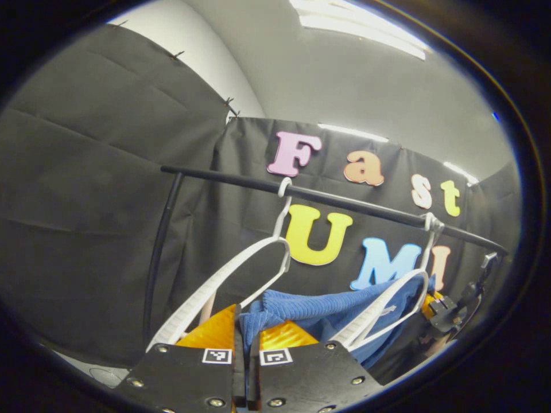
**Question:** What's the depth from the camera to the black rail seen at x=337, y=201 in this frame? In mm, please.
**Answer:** 225 mm

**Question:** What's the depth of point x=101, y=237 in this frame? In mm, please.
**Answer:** 445 mm

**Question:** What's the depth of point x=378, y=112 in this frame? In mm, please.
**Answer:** 1951 mm

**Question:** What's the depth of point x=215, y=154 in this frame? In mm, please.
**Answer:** 1021 mm

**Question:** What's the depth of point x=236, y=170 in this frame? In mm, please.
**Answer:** 998 mm

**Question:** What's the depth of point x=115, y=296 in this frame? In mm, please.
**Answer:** 464 mm

